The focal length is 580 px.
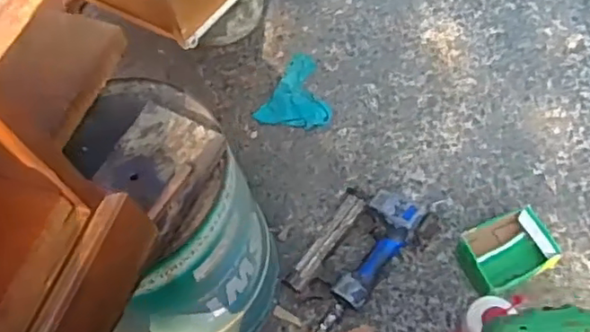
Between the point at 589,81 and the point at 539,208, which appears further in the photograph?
the point at 589,81

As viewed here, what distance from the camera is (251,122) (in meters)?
1.168

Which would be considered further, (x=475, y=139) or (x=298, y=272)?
(x=475, y=139)

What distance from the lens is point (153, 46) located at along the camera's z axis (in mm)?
1270

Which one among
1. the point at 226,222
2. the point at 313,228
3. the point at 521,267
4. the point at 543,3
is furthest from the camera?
the point at 543,3

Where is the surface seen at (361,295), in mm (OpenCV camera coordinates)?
(101, 198, 882)

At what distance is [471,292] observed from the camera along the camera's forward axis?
92.1 centimetres

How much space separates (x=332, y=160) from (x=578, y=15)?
62.2 cm

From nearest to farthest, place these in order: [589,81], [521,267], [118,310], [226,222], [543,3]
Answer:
[118,310], [226,222], [521,267], [589,81], [543,3]

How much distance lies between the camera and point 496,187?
3.371 ft

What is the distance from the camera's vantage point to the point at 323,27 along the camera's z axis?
4.169ft

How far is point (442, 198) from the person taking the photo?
3.342 ft

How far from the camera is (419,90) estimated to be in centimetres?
115.6

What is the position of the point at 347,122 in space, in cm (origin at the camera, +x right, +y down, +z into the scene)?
(10.3, -8.5, 113.0)

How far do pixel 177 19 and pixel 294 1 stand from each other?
48.3cm

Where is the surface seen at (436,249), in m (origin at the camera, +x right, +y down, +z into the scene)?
(0.239, 0.142, 0.975)

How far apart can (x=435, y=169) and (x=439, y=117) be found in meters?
0.115

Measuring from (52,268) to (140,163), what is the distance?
0.210m

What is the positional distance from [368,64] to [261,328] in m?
0.575

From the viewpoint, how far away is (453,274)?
948mm

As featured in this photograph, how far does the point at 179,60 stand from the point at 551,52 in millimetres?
773

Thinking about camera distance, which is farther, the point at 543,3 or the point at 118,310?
the point at 543,3

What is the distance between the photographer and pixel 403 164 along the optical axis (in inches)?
42.28
